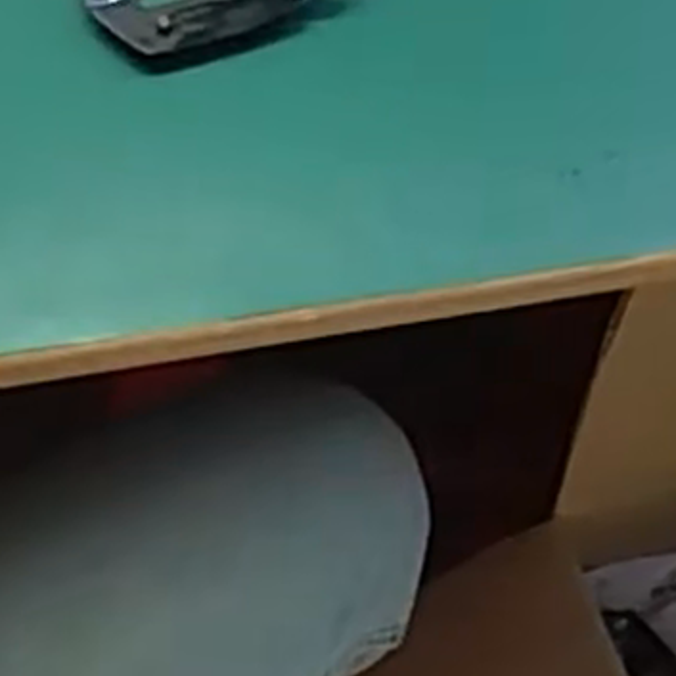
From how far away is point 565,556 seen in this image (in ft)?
2.436

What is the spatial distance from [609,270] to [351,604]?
0.233 m

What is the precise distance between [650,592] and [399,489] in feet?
0.992

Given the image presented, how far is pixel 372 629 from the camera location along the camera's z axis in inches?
24.46

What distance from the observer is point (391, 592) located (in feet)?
2.032

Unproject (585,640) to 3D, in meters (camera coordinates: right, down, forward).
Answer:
(0.124, 0.152, 0.727)

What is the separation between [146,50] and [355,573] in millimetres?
260

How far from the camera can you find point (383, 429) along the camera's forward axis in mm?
637

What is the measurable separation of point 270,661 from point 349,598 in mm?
44

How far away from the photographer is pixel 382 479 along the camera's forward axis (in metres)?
0.621

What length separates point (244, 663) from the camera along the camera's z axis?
56.6 centimetres

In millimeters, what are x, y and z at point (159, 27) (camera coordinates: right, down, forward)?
(-54, -94, 428)

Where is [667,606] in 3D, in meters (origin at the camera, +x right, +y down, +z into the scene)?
(0.194, 0.159, 0.860)

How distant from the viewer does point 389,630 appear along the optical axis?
0.631 m

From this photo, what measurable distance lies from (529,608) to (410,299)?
380mm

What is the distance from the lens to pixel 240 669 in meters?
0.565

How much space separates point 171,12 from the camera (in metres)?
0.429

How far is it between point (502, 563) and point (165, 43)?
40.5cm
